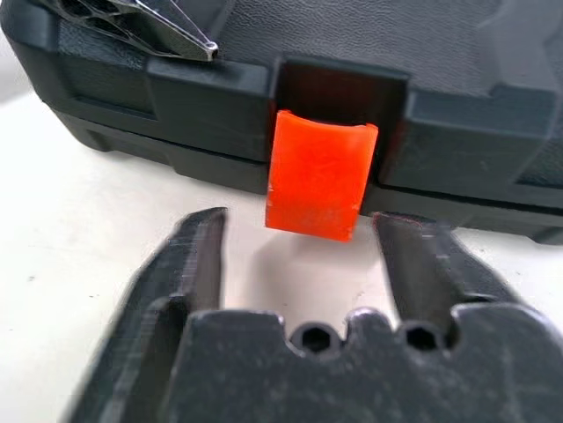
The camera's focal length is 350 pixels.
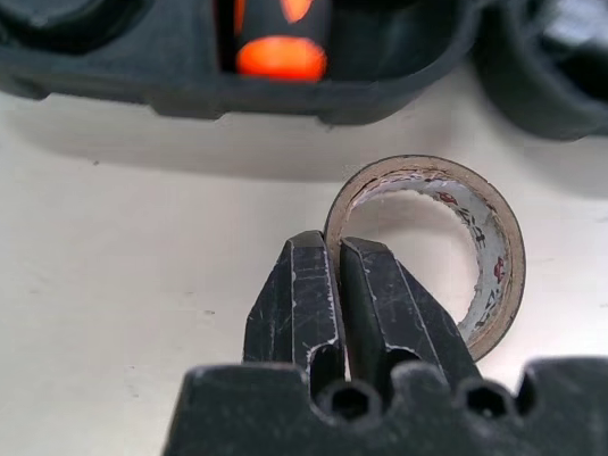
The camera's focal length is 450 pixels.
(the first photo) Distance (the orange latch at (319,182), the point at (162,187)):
7 centimeters
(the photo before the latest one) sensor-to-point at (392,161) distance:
10 centimeters
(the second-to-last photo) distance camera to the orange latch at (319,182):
10 centimeters
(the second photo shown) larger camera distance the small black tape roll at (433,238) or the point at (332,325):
the small black tape roll at (433,238)
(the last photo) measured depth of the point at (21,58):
10 centimeters
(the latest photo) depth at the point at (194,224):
12 centimeters
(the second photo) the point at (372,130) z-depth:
13 centimeters
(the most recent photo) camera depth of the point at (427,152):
14 centimeters
